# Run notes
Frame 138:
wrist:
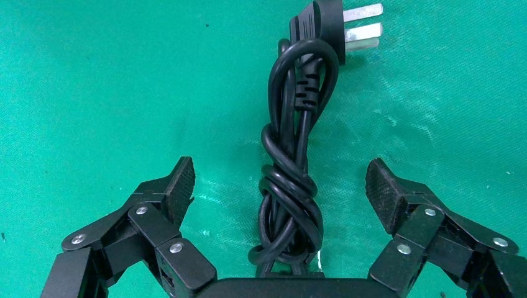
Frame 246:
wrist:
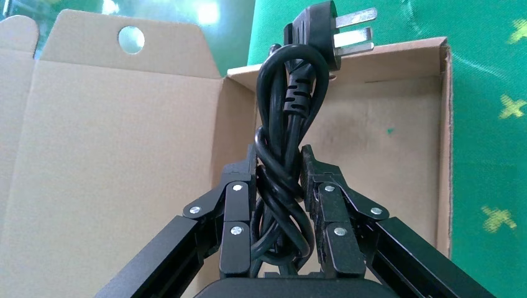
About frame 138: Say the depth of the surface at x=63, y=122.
~8.7 in.
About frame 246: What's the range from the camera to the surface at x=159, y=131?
~11.3 in.
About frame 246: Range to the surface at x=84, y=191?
~11.3 in.
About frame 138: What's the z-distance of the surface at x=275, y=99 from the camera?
~5.9 in.
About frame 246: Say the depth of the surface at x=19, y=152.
~11.5 in.
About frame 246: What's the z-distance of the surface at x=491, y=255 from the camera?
~8.8 in.
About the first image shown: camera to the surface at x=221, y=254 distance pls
~8.1 in.
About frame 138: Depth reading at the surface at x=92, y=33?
~8.3 in.
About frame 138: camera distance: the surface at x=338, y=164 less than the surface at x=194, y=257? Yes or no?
No.
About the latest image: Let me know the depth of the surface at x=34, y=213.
~11.3 in.
